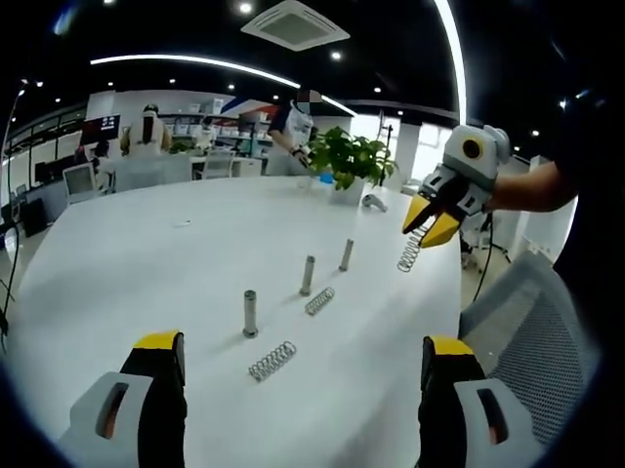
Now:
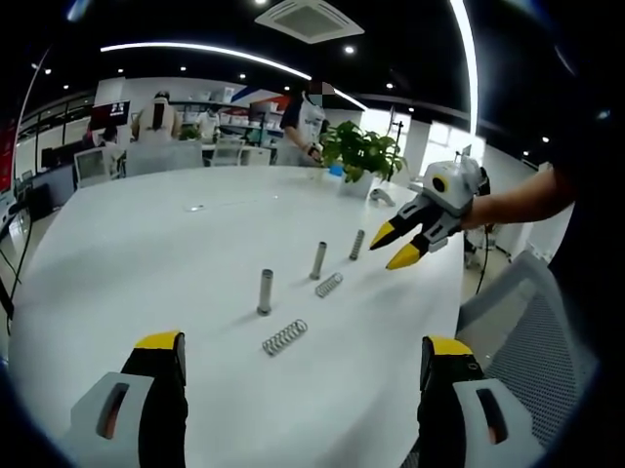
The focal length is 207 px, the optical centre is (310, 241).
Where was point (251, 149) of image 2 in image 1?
[242, 160]
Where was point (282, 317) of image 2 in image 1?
[269, 340]
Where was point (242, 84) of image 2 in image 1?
[231, 95]
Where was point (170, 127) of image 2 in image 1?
[160, 140]
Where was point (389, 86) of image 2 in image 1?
[377, 90]
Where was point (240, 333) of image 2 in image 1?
[226, 357]
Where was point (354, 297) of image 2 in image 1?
[347, 312]
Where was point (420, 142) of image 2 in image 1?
[410, 145]
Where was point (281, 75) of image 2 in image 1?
[269, 84]
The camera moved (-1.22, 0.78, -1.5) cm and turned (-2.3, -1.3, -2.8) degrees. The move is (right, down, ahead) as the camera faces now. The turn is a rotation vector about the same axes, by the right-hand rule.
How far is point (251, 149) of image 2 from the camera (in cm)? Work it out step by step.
In image 1: (242, 160)
Lens distortion: too large to triangulate
Depth by eye ≈ 274.8 cm
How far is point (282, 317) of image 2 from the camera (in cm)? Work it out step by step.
In image 1: (269, 340)
Lens distortion: too large to triangulate
Depth by eye ≈ 22.7 cm
